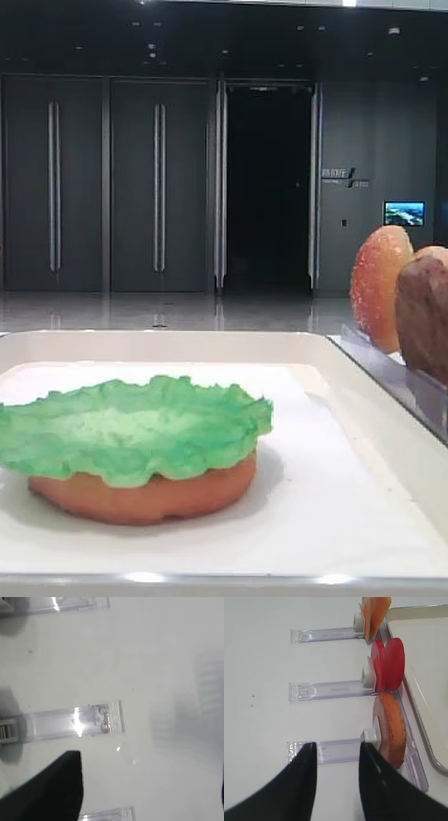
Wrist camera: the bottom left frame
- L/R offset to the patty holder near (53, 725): 11.4 cm left
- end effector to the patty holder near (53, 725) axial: 21.0 cm
